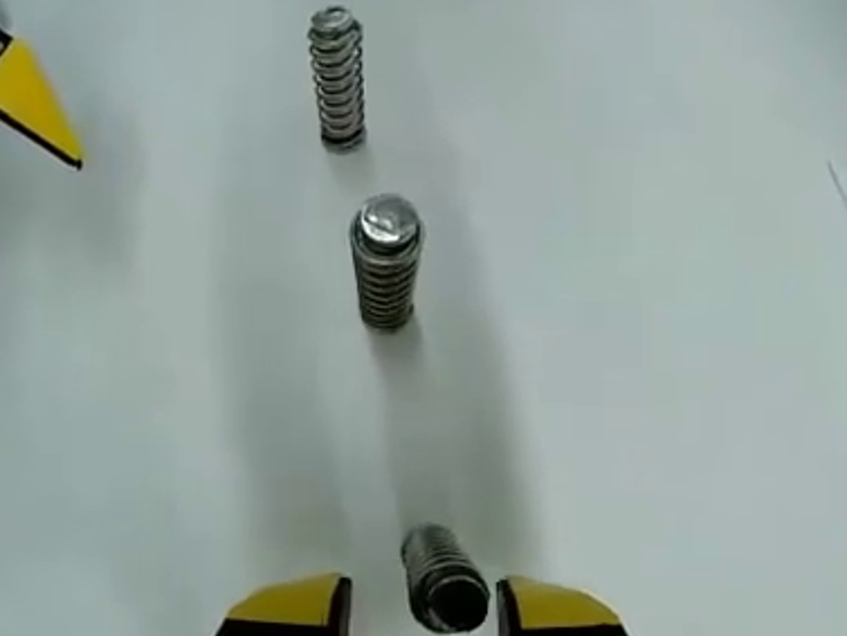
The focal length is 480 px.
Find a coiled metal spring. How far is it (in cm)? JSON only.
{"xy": [387, 232], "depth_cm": 9.5}
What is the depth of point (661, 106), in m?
0.18
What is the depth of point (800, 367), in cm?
16.1
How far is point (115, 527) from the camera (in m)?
0.13
